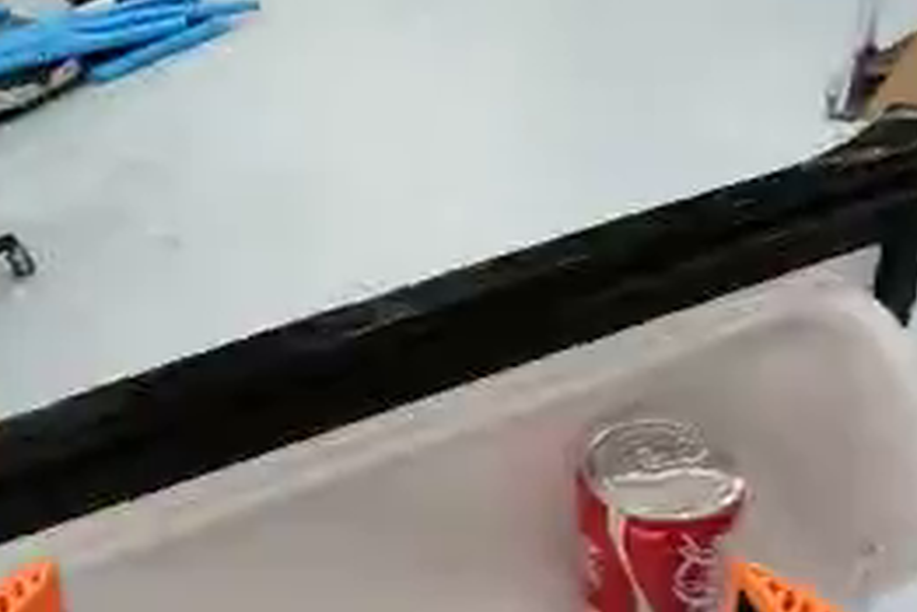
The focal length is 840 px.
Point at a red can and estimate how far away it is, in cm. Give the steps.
Location: (659, 498)
Edge pixels: (582, 552), (722, 552)
Size in the image = 722 - 582 = 140 px
Actual size ≈ 4.7 cm
Distance from the camera = focal length * actual size / size in the image = 840 * 4.7 / 140 = 28.2 cm
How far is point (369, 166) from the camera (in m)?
2.197
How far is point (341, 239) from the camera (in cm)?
192.6
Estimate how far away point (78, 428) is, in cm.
24.6
